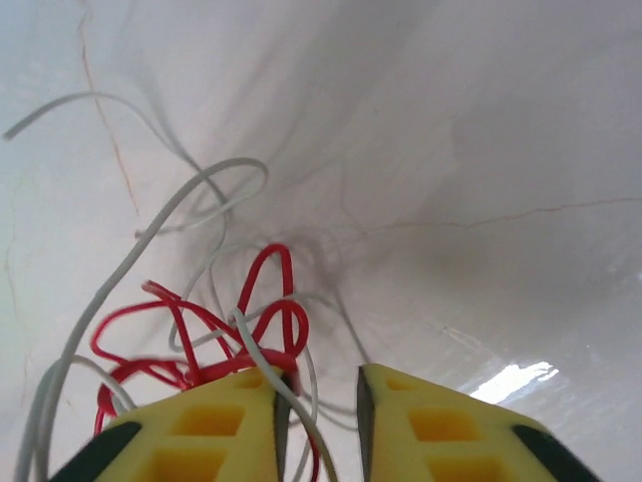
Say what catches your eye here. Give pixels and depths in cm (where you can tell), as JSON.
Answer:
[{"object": "desk", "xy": [482, 121], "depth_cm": 9.9}, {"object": "red cables", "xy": [190, 325]}]

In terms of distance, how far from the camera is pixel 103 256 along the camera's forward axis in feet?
0.55

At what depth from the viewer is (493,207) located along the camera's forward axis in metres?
0.10

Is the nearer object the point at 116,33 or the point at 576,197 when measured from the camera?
the point at 576,197

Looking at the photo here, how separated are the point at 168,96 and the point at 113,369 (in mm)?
119

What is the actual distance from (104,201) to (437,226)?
131 millimetres

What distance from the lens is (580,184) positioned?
0.305ft

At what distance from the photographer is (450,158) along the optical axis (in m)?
0.10

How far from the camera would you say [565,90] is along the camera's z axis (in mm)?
90

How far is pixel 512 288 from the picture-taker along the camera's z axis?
10.4 centimetres

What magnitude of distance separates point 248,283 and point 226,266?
0.037ft

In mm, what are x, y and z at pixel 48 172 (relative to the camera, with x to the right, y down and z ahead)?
(-118, -30, 170)

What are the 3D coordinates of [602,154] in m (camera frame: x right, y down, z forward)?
(0.065, -0.020, 0.090)

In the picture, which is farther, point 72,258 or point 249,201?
point 72,258

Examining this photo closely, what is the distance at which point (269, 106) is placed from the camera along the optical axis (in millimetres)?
121

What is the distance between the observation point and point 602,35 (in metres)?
0.09

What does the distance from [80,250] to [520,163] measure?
17.4cm

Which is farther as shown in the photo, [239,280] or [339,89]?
[239,280]
